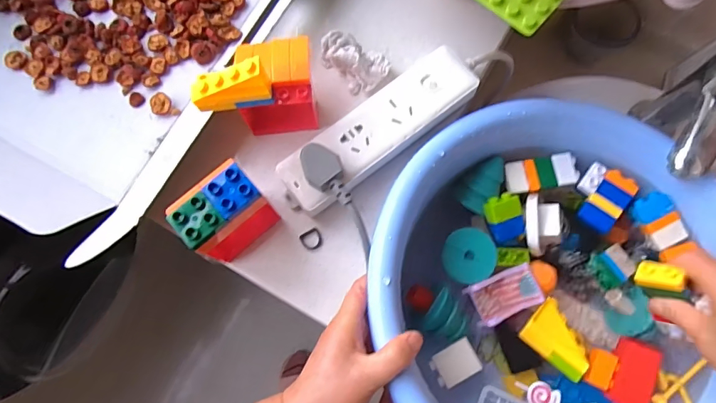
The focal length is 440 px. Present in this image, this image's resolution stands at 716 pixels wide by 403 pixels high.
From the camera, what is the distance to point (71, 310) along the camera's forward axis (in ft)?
2.596

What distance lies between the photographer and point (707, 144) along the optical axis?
403mm

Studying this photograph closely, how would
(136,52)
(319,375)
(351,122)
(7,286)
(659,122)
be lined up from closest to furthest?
(319,375) → (351,122) → (136,52) → (659,122) → (7,286)

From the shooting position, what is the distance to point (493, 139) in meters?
0.425

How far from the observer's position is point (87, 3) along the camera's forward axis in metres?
0.459

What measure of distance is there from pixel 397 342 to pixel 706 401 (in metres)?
0.299

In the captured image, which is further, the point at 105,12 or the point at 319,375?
the point at 105,12

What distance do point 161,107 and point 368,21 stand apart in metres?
0.225

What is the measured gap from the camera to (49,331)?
78.2 centimetres

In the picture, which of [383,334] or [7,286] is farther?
[7,286]

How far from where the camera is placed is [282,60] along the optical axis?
1.237 ft

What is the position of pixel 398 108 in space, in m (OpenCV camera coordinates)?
(0.037, -0.085, 0.403)

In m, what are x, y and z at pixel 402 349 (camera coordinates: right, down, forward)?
(0.033, 0.108, 0.321)

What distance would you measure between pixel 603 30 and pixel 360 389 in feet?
2.058

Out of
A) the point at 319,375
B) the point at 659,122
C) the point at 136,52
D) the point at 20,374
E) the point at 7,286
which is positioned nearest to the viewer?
the point at 319,375

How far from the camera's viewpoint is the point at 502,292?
43.9 cm

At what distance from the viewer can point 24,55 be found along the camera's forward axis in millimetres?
443

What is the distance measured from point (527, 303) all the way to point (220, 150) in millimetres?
325

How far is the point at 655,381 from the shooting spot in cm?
40.3

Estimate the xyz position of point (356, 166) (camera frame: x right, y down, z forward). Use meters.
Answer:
(-0.002, -0.031, 0.389)

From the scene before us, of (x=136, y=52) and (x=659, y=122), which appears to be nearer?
(x=136, y=52)

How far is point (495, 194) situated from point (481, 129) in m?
0.078

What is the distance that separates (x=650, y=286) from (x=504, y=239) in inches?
4.97
